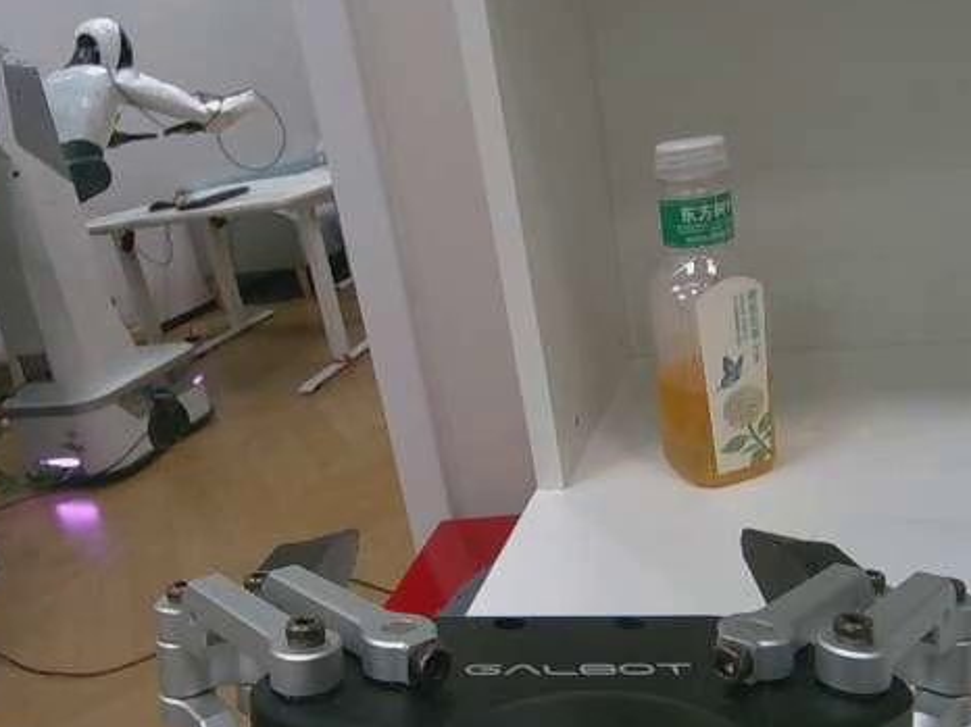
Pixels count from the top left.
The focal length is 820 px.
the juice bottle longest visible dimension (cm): 20.3
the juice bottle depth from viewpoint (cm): 47.8
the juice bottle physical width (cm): 6.3
